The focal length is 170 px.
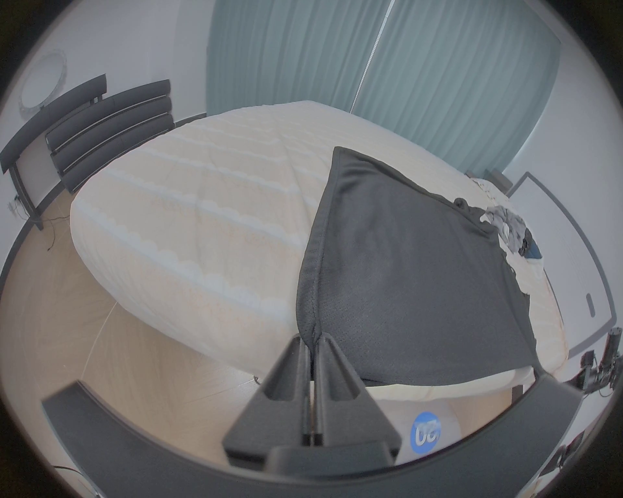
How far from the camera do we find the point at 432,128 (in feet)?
3.614

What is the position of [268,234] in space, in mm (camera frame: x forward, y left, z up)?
(175, 44, 16)

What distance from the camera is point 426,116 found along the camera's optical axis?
1.047 meters

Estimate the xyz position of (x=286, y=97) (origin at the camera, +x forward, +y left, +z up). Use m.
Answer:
(1.270, 0.225, 1.467)

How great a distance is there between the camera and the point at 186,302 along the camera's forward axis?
0.403ft

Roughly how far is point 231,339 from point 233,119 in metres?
0.529

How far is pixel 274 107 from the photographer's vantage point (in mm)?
574

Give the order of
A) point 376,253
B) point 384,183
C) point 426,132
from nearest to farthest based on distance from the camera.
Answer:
point 376,253 → point 384,183 → point 426,132

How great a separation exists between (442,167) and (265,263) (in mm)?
1101

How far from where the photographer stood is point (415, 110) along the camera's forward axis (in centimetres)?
105.1

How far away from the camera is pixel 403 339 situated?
0.407 feet

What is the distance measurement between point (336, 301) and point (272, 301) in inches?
2.14

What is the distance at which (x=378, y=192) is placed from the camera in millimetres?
258

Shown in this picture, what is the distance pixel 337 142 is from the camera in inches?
16.47

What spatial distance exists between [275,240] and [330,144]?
0.353 m

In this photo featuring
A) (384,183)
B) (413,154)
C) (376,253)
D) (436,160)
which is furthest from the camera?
(436,160)

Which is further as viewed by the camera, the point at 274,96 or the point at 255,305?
the point at 274,96

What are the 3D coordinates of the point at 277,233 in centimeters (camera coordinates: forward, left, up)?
(17.8, 3.4, 1.6)

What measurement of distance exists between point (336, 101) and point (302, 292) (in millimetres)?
1748

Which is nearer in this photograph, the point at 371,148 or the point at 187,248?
the point at 187,248

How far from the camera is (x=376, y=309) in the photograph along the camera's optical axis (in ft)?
0.454

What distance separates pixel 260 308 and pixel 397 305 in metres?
0.125

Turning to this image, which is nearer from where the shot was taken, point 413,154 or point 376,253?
point 376,253
